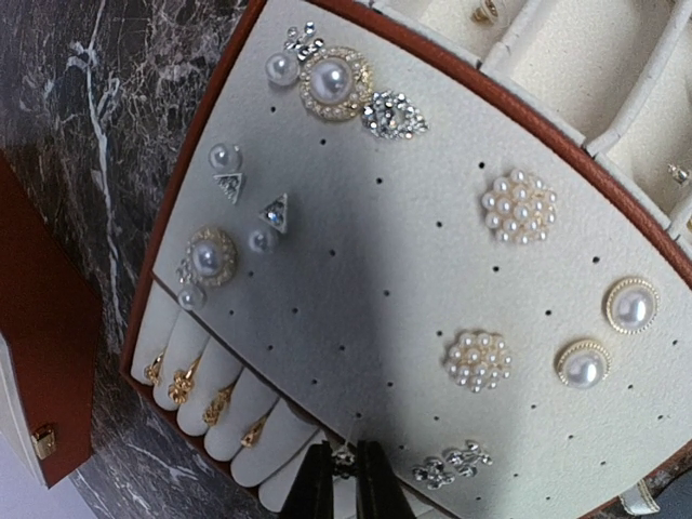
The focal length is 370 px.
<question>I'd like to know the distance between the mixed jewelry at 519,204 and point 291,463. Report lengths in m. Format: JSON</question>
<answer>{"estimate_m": 0.104}</answer>
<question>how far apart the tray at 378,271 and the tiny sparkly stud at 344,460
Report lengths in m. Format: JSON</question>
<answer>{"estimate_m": 0.052}</answer>
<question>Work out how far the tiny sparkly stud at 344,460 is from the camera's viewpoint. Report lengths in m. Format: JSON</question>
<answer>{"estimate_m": 0.089}</answer>
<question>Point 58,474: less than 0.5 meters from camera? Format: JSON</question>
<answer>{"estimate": true}</answer>
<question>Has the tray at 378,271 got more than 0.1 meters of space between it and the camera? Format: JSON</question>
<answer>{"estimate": false}</answer>
